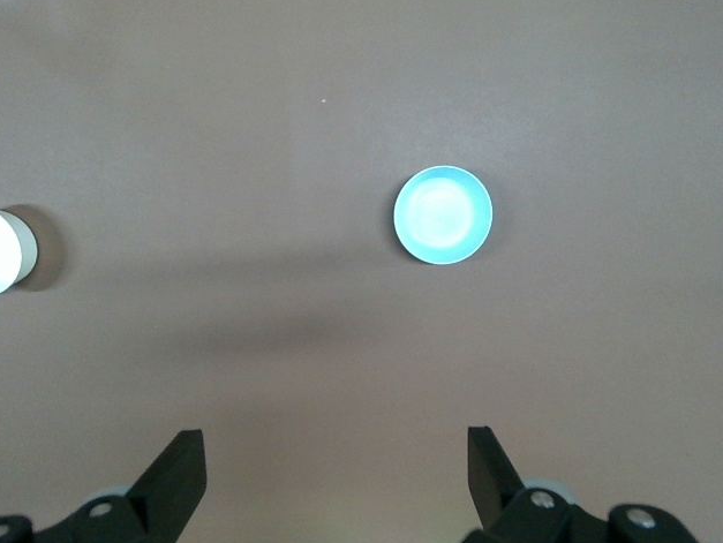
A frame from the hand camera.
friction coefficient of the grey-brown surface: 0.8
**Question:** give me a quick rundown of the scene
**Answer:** A plain grey-brown surface with a round light blue dish-like object right of center and a white rounded object cut off at the left edge. Two black gripper fingers with screws come in from the bottom.

**Question:** nearer the camera? the spot at pixel (535, 57) or the spot at pixel (572, 457)
Reply in plain English.
**Answer:** The spot at pixel (535, 57), by the look of it.

**Question:** The spot at pixel (572, 457) and the point at (4, 251): distance? No need to be exact. Reply in plain English.
**Answer:** Straight line: 80 cm.

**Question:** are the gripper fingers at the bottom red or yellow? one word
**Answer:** Black

**Question:** Please report the distance between the lens and the blue bowl at (443, 215). No need to be exact. Reply in plain English.
**Answer:** Approximately 57 cm.

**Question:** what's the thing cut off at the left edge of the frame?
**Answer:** It's a white rounded object, only partly in view.

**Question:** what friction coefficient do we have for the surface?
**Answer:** 0.8

**Question:** Are the camera and the point at (4, 251) less than 30 cm apart? (Y/N)
**Answer:** N.

